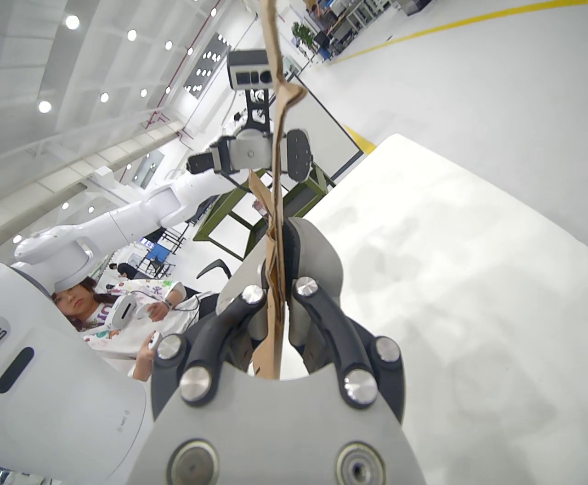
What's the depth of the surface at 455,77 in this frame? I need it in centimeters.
Roughly 134.0 centimeters
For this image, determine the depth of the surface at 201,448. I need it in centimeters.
Roughly 4.5 centimeters
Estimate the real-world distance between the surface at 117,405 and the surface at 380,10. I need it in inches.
Roughly 212.4 inches
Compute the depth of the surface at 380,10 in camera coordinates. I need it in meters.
Roughly 3.423 meters
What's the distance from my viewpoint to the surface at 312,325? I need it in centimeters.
Roughly 7.7 centimeters
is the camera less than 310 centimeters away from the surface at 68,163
Nope
